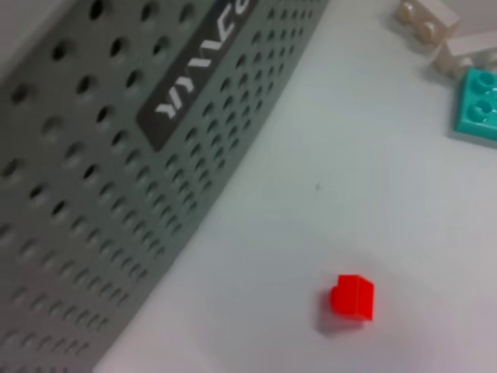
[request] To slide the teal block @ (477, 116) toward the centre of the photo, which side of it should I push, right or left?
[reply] right
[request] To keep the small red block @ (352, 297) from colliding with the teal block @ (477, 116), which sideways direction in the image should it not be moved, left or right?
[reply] right
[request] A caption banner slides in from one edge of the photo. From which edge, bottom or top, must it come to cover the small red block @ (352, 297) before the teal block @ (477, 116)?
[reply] bottom
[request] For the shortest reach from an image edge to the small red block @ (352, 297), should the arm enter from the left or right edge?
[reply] right
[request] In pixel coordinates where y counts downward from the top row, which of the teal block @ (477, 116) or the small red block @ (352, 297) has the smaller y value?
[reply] the teal block
